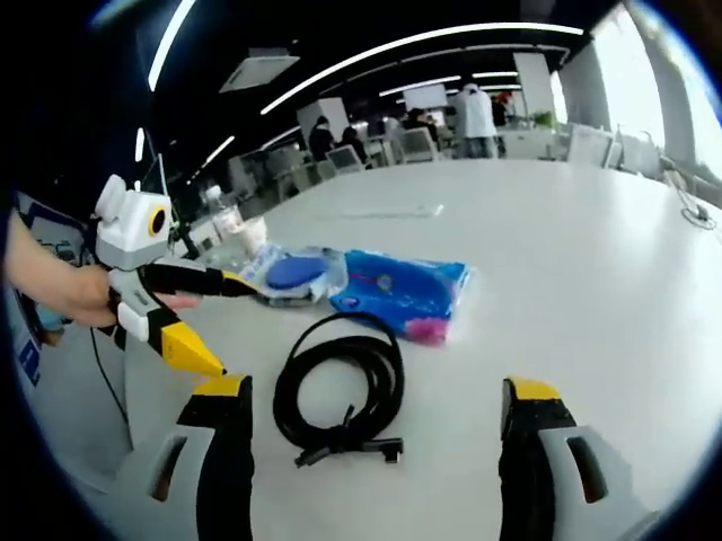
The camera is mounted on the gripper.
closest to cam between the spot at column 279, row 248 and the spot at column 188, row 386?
the spot at column 188, row 386
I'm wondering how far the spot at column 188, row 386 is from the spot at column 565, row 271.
about 44.5 centimeters
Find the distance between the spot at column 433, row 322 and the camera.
about 18.6 centimeters
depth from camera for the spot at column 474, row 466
about 9.5 centimeters
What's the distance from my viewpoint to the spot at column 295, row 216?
about 66.3 centimeters
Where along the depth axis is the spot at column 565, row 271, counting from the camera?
about 20.0 centimeters
